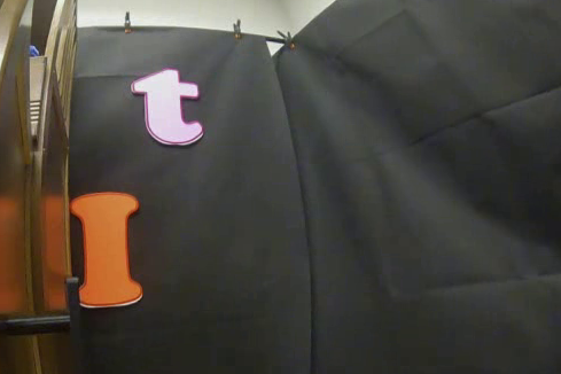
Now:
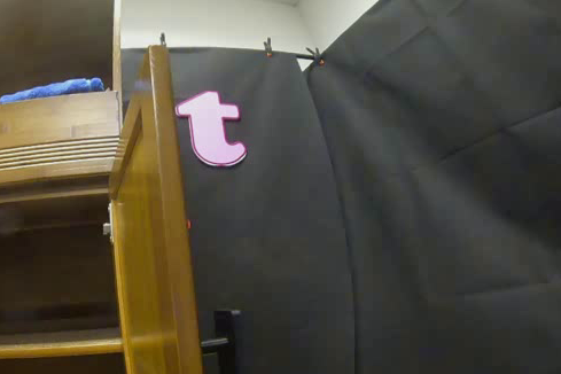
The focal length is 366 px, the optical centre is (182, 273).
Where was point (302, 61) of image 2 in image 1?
[272, 44]
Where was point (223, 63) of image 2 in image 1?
[187, 43]
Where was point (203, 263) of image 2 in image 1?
[150, 247]
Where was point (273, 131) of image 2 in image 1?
[234, 112]
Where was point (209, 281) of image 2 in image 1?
[156, 266]
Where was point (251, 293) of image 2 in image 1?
[201, 280]
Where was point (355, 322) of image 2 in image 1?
[312, 315]
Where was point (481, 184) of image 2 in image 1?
[453, 169]
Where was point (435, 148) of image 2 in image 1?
[404, 132]
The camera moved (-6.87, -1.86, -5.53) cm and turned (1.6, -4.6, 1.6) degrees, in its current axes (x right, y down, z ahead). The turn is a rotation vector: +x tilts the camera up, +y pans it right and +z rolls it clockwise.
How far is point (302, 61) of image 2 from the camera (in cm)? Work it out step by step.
Match in image 1: (272, 44)
Lens distortion: too large to triangulate
Depth by eye: about 117.8 cm
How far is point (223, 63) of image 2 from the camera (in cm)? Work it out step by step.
Match in image 1: (187, 43)
Lens distortion: too large to triangulate
Depth by eye: about 110.9 cm
